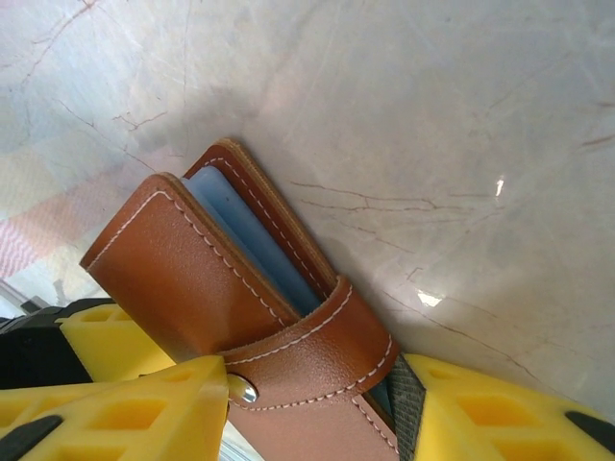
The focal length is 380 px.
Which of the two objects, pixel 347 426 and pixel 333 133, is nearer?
pixel 333 133

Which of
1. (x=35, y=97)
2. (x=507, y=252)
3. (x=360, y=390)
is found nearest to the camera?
(x=507, y=252)

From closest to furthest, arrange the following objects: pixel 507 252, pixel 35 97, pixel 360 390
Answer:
pixel 507 252, pixel 360 390, pixel 35 97

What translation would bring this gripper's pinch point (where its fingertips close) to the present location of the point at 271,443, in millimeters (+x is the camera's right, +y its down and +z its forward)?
(-11, 28, 20)

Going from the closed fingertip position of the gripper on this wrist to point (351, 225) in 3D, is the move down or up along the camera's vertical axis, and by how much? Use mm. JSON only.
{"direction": "up", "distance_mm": 36}

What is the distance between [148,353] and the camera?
0.455 ft

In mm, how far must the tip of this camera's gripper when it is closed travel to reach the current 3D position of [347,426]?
17

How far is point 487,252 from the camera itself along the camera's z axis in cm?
6.4

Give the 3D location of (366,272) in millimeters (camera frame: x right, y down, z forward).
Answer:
(14, 9, 84)

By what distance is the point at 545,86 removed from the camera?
0.153ft

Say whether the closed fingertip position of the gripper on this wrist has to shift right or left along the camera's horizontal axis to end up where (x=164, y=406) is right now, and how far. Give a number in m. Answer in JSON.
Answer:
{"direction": "left", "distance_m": 0.026}

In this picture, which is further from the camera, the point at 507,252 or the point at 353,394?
the point at 353,394

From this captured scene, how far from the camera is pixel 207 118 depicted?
85 mm

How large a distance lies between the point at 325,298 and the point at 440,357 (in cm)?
2.9

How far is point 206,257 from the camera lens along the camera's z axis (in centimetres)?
8.1

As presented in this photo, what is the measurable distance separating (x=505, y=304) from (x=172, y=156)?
86 millimetres

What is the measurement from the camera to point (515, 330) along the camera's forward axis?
7.0cm

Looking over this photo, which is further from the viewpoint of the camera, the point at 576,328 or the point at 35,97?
the point at 35,97

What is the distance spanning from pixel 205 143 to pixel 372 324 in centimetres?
5.8

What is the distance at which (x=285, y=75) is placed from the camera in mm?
67

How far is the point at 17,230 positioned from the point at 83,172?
170 mm

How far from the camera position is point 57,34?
0.101 meters

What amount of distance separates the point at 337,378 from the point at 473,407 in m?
0.027

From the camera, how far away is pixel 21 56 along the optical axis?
0.389 feet

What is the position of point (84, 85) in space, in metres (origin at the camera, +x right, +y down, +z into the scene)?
(-0.063, -0.042, 0.107)

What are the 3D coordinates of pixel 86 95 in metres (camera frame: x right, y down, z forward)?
(-0.063, -0.040, 0.110)

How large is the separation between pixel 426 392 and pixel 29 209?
0.234 m
